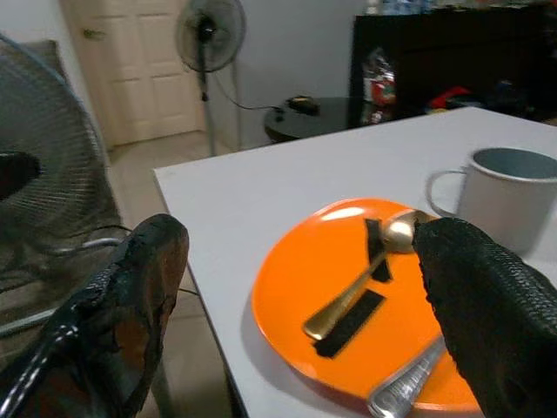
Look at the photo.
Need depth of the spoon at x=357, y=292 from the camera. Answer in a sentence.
The spoon at x=357, y=292 lies at roughly 28.7 centimetres from the camera.
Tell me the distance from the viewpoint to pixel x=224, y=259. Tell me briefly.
The photo places pixel x=224, y=259 at a depth of 34.8 centimetres.
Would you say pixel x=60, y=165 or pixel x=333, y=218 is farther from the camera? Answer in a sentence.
Of pixel x=60, y=165 and pixel x=333, y=218, the more distant from the viewpoint is pixel x=60, y=165.
